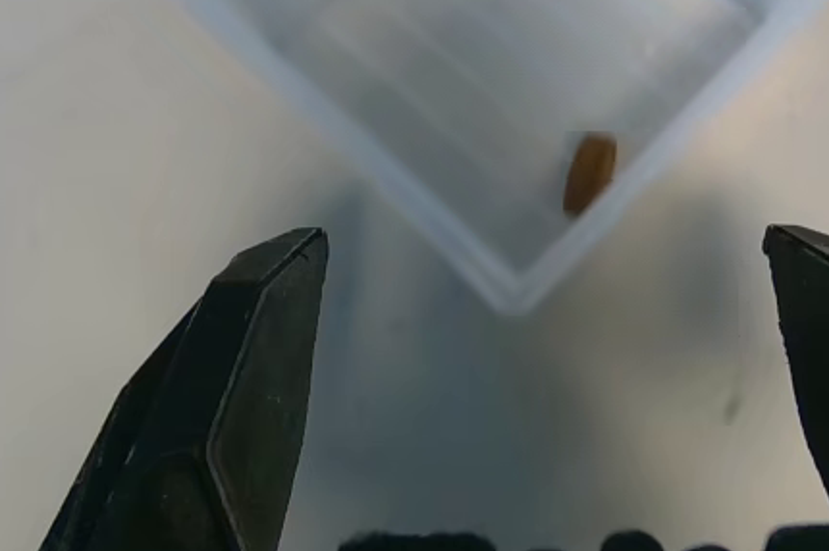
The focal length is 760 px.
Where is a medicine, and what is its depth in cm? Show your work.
Position in the image: (588, 172)
Opposite edges: (579, 215), (601, 133)
Span in the image = √((601 - 579)² + (215 - 133)²) = 85 px
True span ≈ 1.9 cm
Distance = focal length · true span / span in the image = 760 · 1.9 / 85 = 17.0 cm
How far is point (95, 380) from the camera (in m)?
0.170
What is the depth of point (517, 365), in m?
0.158
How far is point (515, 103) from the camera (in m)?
0.179
